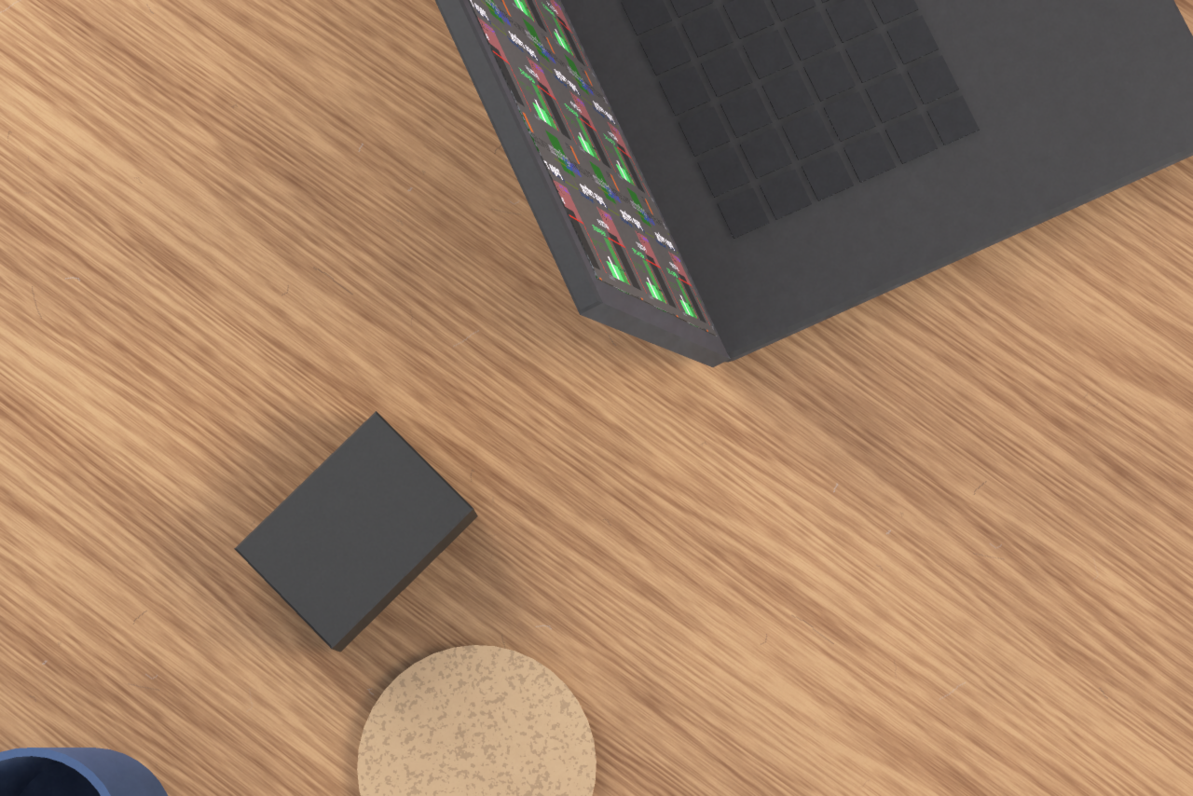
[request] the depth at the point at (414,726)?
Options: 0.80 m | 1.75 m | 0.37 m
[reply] 0.80 m
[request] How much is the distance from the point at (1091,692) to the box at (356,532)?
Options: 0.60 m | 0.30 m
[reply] 0.30 m
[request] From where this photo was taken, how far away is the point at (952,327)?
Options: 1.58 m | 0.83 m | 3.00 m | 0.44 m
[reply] 0.83 m
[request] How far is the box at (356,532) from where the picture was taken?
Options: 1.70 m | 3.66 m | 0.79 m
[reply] 0.79 m
